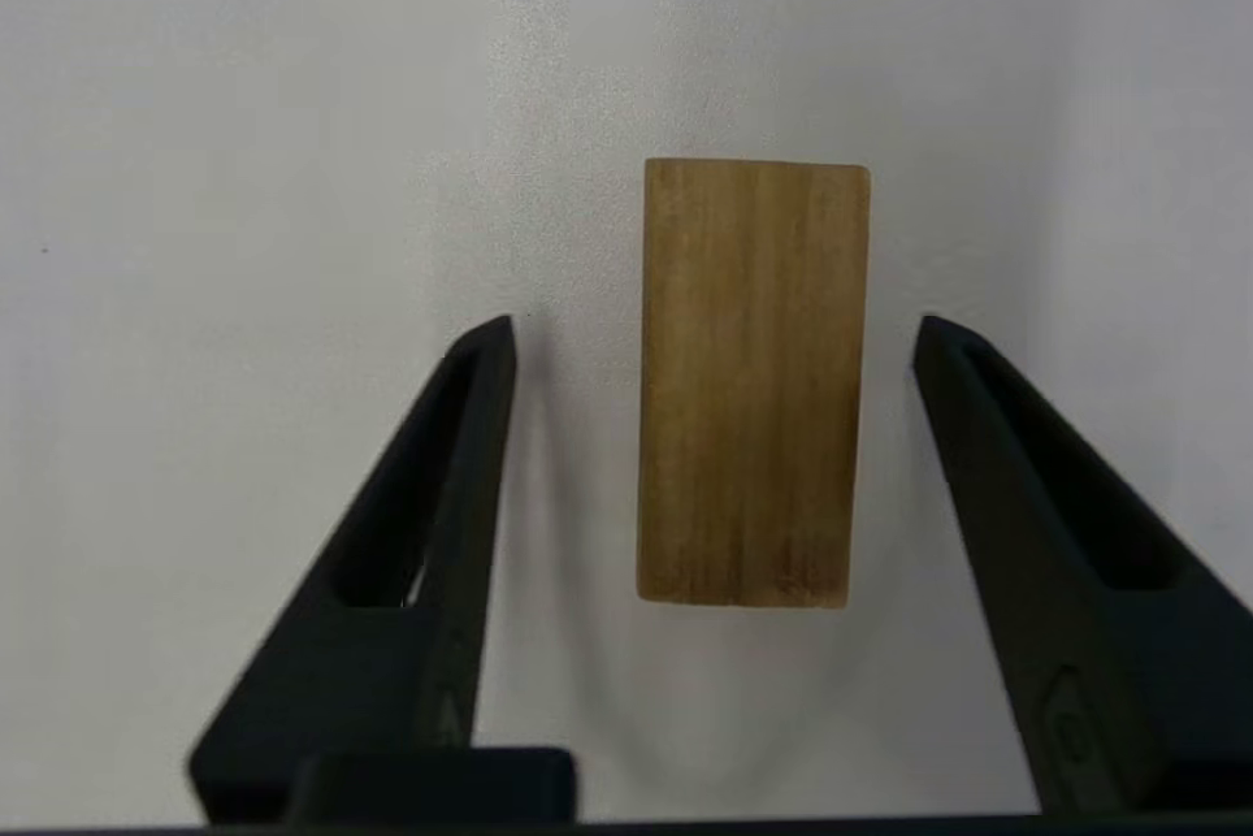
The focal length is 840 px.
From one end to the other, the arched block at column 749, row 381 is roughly 0.056 m.
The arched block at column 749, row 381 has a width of 0.028 m.
